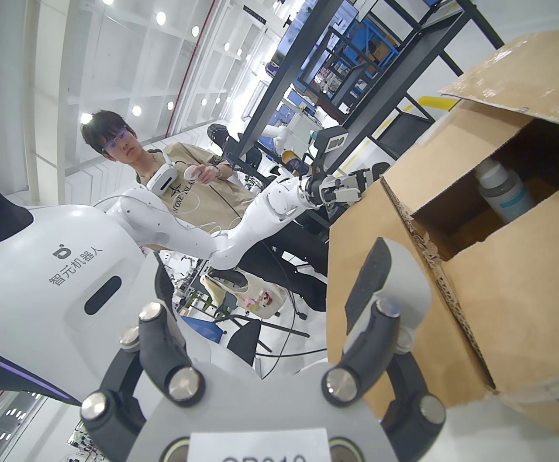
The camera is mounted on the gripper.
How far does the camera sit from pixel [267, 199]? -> 584mm.
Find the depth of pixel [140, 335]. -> 71mm.
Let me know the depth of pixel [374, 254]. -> 91mm.
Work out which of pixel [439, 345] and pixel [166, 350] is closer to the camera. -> Pixel [166, 350].
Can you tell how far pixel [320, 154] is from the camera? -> 432mm.
